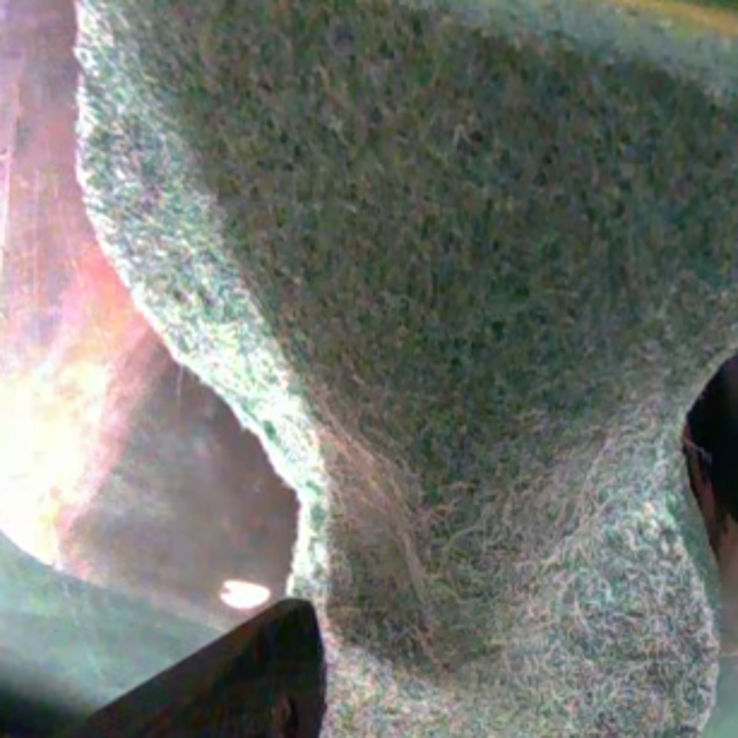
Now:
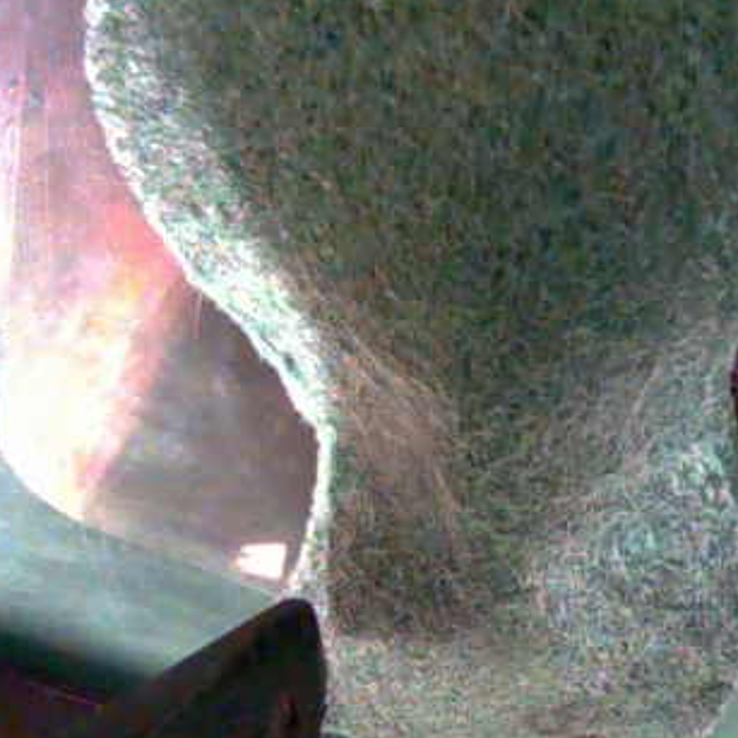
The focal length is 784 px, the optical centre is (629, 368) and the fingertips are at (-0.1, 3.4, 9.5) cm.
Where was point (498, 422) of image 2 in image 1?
[459, 496]
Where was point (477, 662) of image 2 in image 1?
[446, 718]
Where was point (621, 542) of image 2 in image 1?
[581, 597]
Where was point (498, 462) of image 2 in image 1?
[460, 533]
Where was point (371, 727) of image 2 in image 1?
out of view
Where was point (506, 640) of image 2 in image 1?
[473, 697]
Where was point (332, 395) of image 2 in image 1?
[311, 461]
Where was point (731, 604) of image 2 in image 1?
[691, 651]
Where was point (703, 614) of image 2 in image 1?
[663, 662]
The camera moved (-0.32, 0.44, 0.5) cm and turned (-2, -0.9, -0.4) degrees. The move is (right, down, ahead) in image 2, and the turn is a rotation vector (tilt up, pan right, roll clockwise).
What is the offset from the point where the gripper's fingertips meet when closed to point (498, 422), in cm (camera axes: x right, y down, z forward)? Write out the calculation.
In image 1: (459, 496)
Lens distortion: small
With the camera's turn undone = (459, 496) rotated by (2, 0.9, 0.4) degrees = (472, 467)
Parallax in y = 467 - 422 = 45 px
Pixels from centre = 467 - 368 = 99 px
Depth = (focal length * move down - pixels from centre * move ahead) / parallax = (784 * 0.44 - 99 * 0.5) / 45 = (344.96 - 49.5) / 45 = 295.46 / 45 = 6.6 cm
Right of the camera = (x - centre x) * depth / focal length = (498 - 629) * 6.6 / 784 = -1.1 cm
Down from the camera = (y - centre y) * depth / focal length = (422 - 368) * 6.6 / 784 = 0.5 cm
Offset = (right, down, depth) - fingertips = (-1.1, 0.5, 6.6) - (-0.1, 3.4, 9.5) = (-1.0, -2.9, -2.9) cm
Between the fingers? no
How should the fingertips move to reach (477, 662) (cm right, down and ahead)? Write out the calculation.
In image 1: (446, 718)
Lens distortion: small, but the shift is too small to rely on once the turn is undone
Depth: about 9.6 cm
Right of the camera = (x - centre x) * depth / focal length = (477 - 629) * 9.6 / 784 = -1.9 cm
Down from the camera = (y - centre y) * depth / focal length = (662 - 368) * 9.6 / 784 = 3.6 cm
Offset = (right, down, depth) - fingertips = (-1.9, 3.6, 9.6) - (-0.1, 3.4, 9.5) = (-1.8, 0.2, 0.1) cm
Between the fingers? yes
